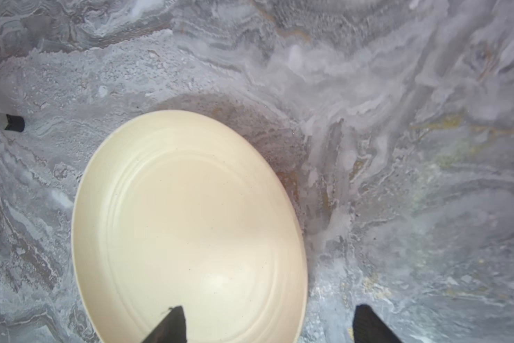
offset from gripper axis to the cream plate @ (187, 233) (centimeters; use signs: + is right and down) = [-6.6, 2.8]
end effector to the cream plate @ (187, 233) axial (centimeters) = 9.1
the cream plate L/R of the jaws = left
